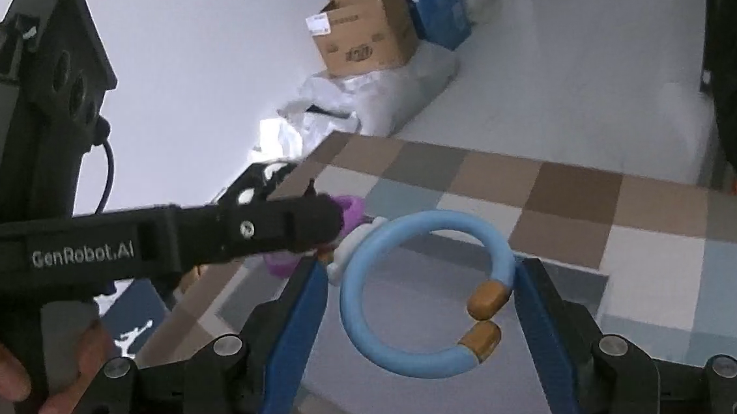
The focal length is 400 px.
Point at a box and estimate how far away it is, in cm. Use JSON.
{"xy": [363, 30], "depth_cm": 109.4}
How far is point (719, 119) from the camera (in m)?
0.42
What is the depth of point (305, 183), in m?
0.36
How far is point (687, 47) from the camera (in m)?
1.04
